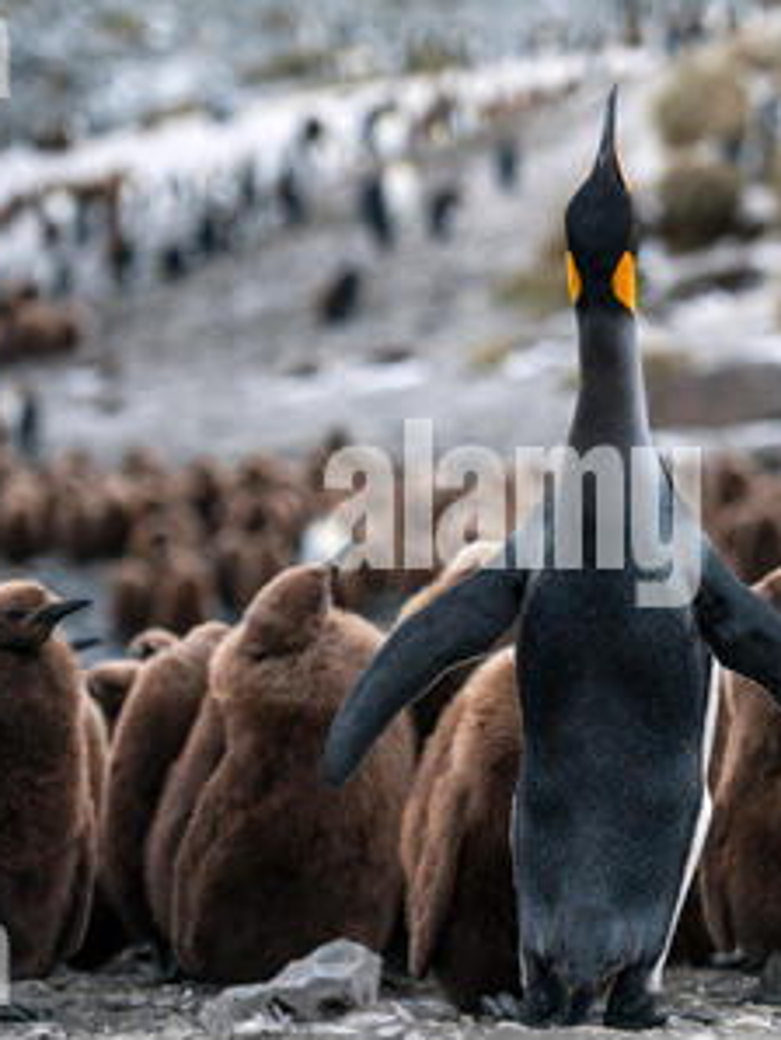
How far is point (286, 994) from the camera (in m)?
6.324
